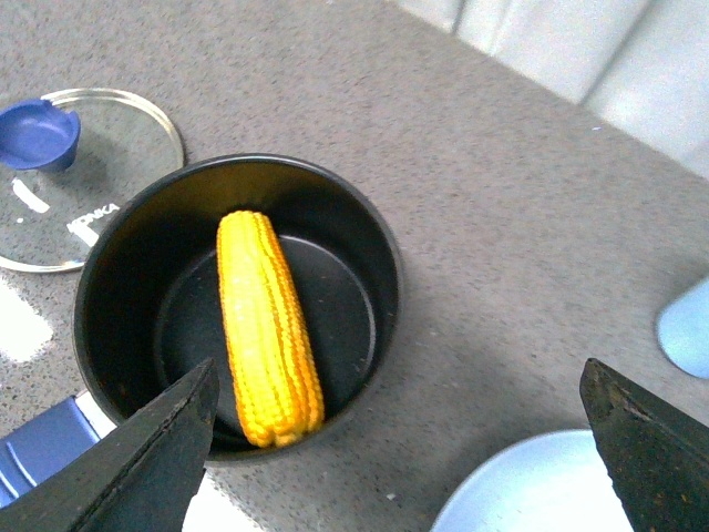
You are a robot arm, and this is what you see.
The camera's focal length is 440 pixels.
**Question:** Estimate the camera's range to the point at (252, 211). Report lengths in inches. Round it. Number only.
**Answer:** 12

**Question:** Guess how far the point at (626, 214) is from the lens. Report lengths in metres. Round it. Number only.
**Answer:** 0.36

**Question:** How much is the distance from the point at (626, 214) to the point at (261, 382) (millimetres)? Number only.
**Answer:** 319

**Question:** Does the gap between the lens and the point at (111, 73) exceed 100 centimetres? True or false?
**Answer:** False

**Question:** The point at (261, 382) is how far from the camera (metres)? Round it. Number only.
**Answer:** 0.24

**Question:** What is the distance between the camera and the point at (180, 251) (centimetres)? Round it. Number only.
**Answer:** 30

